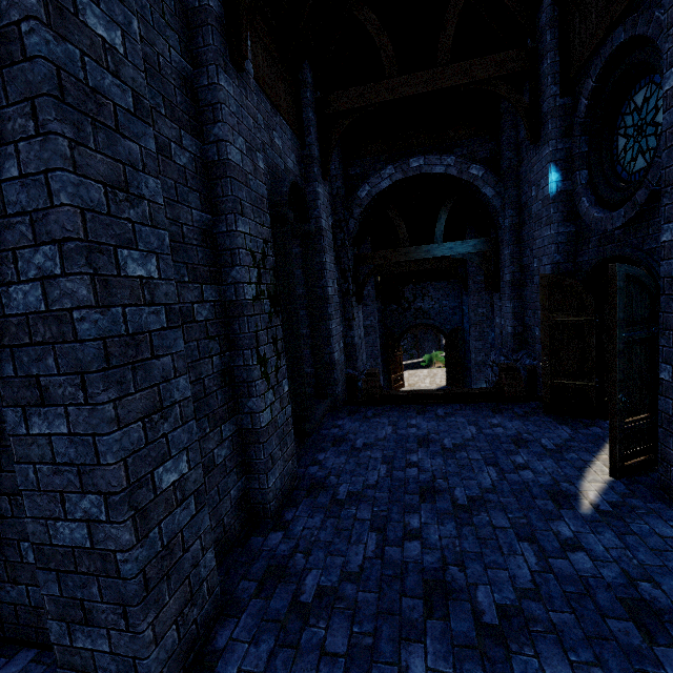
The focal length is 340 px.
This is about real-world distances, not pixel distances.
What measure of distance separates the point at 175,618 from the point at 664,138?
20.3 feet

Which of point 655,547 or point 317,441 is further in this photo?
point 317,441

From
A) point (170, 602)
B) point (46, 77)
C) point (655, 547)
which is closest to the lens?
point (46, 77)

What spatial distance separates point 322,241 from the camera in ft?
24.0

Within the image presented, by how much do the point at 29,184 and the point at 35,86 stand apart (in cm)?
49

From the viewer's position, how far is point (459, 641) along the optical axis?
2463 millimetres

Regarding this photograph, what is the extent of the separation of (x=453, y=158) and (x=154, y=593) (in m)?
10.7

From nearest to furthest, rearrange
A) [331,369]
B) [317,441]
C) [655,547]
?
[655,547], [317,441], [331,369]

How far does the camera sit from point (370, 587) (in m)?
3.00

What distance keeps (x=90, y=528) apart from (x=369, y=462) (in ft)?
12.6

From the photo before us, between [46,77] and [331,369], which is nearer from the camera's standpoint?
[46,77]

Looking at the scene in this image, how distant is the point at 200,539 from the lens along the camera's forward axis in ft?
8.89

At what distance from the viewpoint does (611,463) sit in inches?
166

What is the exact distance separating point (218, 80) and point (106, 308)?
114 inches

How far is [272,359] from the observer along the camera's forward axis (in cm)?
432

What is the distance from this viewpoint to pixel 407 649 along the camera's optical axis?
2447 millimetres

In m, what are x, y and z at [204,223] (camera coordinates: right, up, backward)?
(-1.39, 1.19, -3.55)

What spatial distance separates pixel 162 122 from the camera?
302cm

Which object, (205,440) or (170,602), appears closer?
(170,602)

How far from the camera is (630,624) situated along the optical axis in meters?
2.48

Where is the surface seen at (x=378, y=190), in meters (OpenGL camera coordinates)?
(1.22, 4.27, -9.88)

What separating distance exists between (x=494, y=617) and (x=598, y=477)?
8.92 feet

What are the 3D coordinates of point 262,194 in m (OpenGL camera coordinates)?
(-0.96, 1.84, -4.34)
